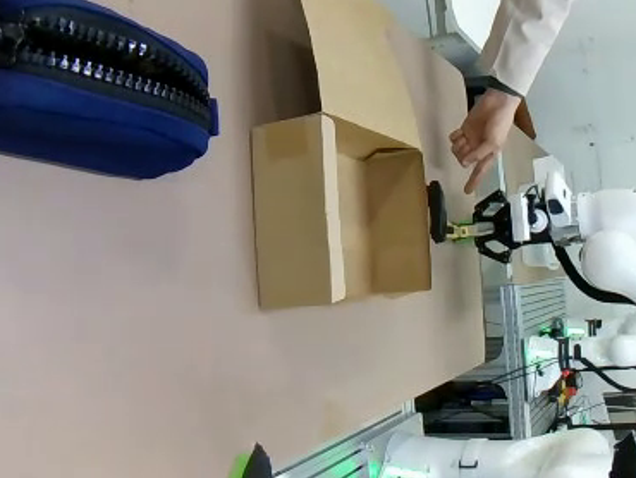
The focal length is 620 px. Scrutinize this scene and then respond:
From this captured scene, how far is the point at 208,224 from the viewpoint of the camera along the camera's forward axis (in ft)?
1.846

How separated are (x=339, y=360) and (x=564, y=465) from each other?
443 mm

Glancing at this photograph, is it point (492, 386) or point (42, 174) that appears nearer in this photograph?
point (42, 174)

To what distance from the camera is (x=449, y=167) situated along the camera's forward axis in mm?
1108

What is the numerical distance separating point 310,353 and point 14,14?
1.562 ft

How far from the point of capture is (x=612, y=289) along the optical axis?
91.5cm

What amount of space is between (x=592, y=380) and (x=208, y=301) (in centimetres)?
237.4

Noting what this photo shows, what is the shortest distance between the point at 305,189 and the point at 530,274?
5.434 feet

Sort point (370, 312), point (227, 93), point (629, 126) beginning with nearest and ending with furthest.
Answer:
point (227, 93)
point (370, 312)
point (629, 126)

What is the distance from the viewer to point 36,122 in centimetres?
34.5

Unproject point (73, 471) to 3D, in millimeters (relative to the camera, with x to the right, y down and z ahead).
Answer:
(-181, 163, 404)

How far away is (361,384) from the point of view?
30.05 inches

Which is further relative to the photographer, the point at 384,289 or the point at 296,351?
the point at 384,289

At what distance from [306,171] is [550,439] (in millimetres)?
696

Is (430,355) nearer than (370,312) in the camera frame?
No

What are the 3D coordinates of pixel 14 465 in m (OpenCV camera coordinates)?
(-0.208, 0.146, 0.365)

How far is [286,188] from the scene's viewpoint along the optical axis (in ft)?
1.983

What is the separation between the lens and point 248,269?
60.3 centimetres

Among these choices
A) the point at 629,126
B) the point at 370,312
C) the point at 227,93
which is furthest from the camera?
the point at 629,126

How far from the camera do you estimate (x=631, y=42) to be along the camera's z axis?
3109 mm

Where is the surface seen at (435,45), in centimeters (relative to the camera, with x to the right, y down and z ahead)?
(28.9, -49.4, 151.1)

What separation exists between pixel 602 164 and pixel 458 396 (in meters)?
1.753

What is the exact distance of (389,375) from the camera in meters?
0.831
